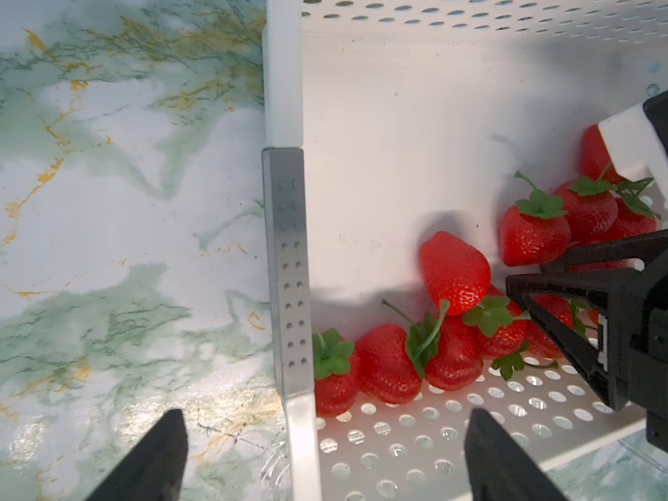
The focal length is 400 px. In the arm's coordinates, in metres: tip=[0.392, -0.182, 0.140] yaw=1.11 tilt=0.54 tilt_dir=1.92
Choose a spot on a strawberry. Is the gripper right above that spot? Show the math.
Strawberry: pixel (452, 266)
Spot straight below the gripper: (225, 288)
Error right in the picture ~ 0.124 m
Error up in the picture ~ 0.006 m
Picture right, in the arm's axes = (cos(yaw), sin(yaw)) = (cos(1.11), sin(1.11)) = (0.445, 0.896)
Picture up, in the arm's axes = (-sin(yaw), cos(yaw)) = (-0.896, 0.445)
Move = error right * picture right + error up * picture up = 0.124 * (0.445, 0.896) + 0.006 * (-0.896, 0.445) = (0.050, 0.114) m
New position = tip + move = (0.392, -0.182) + (0.050, 0.114) = (0.442, -0.068) m
Length of the move = sqrt(0.050**2 + 0.114**2) = 0.124 m
Lined up (within 0.02 m)? 0.124 >= 0.02, so no
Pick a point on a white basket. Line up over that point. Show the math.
White basket: pixel (452, 62)
Spot straight below the gripper: (225, 288)
Error right in the picture ~ 0.138 m
Error up in the picture ~ 0.118 m
Picture right, in the arm's axes = (cos(yaw), sin(yaw)) = (cos(1.11), sin(1.11)) = (0.445, 0.896)
Picture up, in the arm's axes = (-sin(yaw), cos(yaw)) = (-0.896, 0.445)
Move = error right * picture right + error up * picture up = 0.138 * (0.445, 0.896) + 0.118 * (-0.896, 0.445) = (-0.044, 0.176) m
New position = tip + move = (0.392, -0.182) + (-0.044, 0.176) = (0.348, -0.006) m
Length of the move = sqrt((-0.044)**2 + 0.176**2) = 0.181 m
Lined up already (within 0.02 m)? 0.181 >= 0.02, so no
